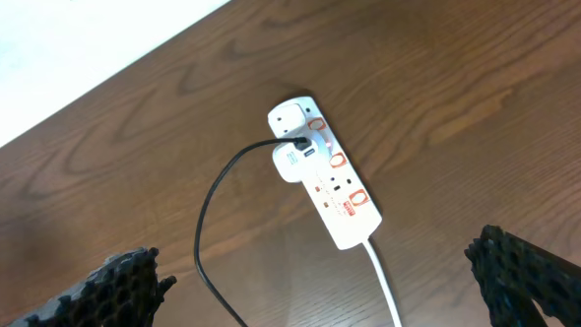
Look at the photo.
- the white adapter at [311, 163] from gripper fingertips (cm): 29
